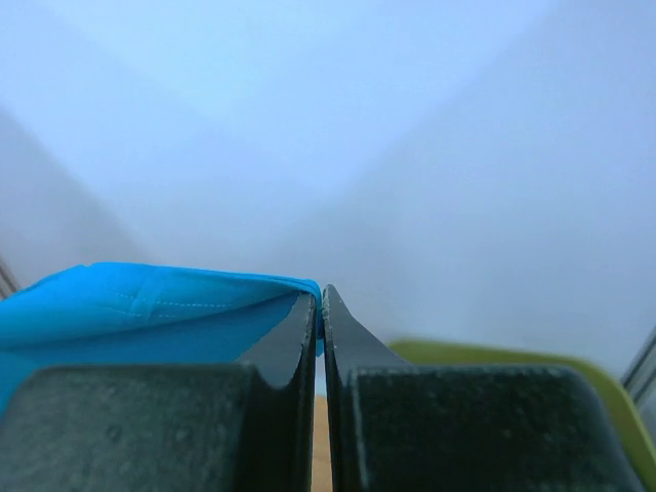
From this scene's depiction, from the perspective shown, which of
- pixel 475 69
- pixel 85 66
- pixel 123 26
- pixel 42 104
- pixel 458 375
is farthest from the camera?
pixel 42 104

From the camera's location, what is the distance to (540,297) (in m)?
0.579

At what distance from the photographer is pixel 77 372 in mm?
33

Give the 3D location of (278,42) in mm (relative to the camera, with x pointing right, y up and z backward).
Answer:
(-51, 230, -449)

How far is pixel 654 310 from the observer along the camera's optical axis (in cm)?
54.8

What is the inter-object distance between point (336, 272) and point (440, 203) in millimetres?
200

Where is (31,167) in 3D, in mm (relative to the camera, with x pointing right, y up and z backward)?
(-479, 126, -643)

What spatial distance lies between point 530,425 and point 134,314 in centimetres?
17.3

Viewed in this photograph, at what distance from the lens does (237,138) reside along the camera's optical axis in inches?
20.97

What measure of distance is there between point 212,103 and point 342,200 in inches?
8.40

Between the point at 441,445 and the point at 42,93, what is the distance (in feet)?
2.308

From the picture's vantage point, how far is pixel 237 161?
554 millimetres

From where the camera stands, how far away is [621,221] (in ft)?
1.584

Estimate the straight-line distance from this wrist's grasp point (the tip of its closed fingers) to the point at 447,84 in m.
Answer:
0.373

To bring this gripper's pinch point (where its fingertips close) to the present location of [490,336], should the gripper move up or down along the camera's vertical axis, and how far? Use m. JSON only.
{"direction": "down", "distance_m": 0.132}

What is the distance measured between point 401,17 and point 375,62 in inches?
1.97

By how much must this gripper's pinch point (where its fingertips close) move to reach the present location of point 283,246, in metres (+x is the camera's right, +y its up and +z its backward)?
(-0.062, 0.017, -0.478)

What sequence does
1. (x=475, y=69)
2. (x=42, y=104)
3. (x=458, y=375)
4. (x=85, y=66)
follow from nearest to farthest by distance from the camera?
(x=458, y=375) → (x=475, y=69) → (x=85, y=66) → (x=42, y=104)

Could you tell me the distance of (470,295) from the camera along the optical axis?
0.607 m

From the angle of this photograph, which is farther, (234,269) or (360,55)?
(234,269)

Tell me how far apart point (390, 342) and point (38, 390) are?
0.700m

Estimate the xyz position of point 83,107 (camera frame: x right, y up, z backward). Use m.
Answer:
(-0.339, 0.194, -0.554)

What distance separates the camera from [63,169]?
63.1cm

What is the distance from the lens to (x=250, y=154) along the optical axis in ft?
1.780

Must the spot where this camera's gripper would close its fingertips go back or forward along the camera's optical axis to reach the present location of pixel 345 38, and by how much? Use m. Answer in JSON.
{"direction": "forward", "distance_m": 0.282}

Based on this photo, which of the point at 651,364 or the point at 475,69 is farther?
the point at 651,364
